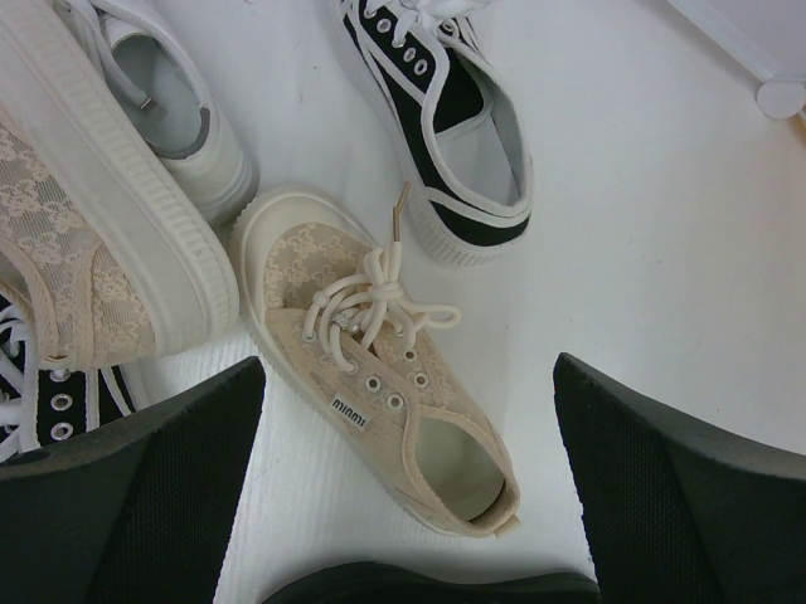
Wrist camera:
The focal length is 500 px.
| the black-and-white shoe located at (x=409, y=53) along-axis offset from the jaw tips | 0.21 m |
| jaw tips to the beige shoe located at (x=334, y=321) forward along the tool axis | 0.09 m |
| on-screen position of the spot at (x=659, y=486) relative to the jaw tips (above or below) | below |
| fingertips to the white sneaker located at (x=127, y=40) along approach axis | 0.21 m |
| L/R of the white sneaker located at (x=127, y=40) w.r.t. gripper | left |
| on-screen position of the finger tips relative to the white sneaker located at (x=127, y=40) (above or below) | below |
